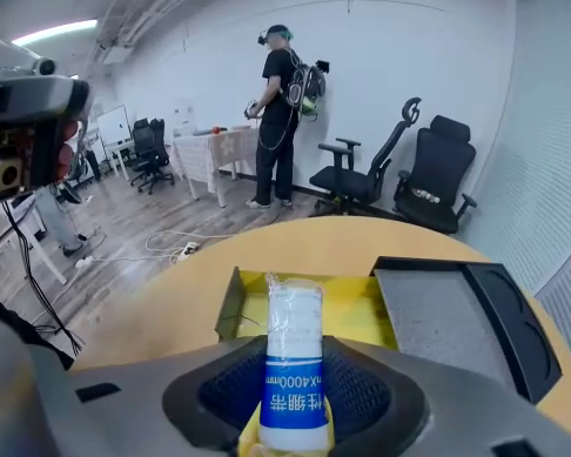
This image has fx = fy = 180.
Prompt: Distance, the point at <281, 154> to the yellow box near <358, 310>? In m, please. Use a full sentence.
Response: From the point at <281, 154> to the yellow box near <358, 310> it is 1.72 m.

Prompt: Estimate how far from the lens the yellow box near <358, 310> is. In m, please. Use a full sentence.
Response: The camera depth at the yellow box near <358, 310> is 0.21 m.

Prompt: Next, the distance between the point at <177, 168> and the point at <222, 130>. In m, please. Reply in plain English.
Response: Straight-line distance, the point at <177, 168> to the point at <222, 130>: 0.64 m.

